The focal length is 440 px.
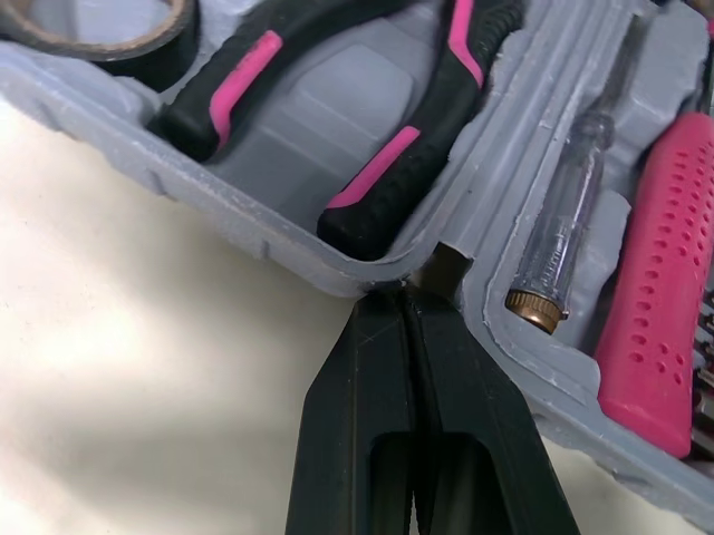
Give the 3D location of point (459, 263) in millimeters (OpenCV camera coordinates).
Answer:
(21, 0, 90)

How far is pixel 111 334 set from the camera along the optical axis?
0.09 meters

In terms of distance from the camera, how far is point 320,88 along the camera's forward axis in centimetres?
11.6

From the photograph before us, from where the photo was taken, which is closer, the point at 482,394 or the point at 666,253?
the point at 482,394

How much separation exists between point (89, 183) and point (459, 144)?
84mm

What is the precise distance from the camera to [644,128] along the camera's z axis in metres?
0.13

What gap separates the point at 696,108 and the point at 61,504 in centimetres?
19.1

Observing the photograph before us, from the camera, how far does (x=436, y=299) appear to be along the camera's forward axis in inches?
3.37

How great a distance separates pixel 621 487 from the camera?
0.344ft

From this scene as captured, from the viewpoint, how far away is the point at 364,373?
6.5cm

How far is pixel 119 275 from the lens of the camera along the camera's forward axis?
95 mm

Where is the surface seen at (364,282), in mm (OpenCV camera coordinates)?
(1, 3, 84)

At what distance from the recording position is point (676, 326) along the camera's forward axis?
0.10 metres

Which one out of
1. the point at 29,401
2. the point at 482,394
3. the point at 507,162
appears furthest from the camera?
the point at 507,162

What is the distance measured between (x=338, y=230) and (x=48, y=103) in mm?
62

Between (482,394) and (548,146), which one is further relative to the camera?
(548,146)

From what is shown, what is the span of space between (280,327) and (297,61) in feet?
0.23

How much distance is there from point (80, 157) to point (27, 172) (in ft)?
0.04

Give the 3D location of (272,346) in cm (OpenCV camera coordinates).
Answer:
(-1.8, 1.8, 9.6)

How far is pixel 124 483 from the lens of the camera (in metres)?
0.08

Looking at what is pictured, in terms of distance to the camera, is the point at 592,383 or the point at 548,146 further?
the point at 548,146

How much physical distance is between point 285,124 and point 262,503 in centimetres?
8.6

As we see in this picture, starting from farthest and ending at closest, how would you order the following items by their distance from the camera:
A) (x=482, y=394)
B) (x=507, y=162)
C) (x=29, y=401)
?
(x=507, y=162) → (x=29, y=401) → (x=482, y=394)
